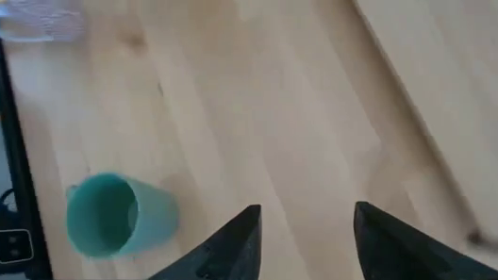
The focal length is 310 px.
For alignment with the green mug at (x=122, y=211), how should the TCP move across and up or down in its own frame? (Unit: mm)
left by 203 millimetres / down by 123 millimetres

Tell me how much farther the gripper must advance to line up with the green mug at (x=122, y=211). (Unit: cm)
roughly 24 centimetres

